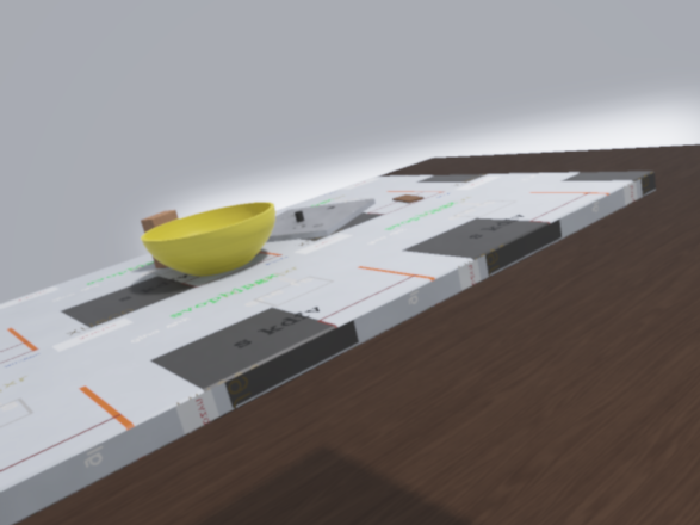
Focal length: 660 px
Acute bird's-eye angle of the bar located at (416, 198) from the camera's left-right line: 66 deg
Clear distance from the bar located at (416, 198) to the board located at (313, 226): 0.030 meters
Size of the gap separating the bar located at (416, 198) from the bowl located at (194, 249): 0.238 meters
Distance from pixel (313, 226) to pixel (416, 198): 0.182 meters
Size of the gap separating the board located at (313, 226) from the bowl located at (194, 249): 0.034 meters
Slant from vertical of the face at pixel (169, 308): 90 deg
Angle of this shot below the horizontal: 15 deg
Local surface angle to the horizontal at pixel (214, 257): 52 deg
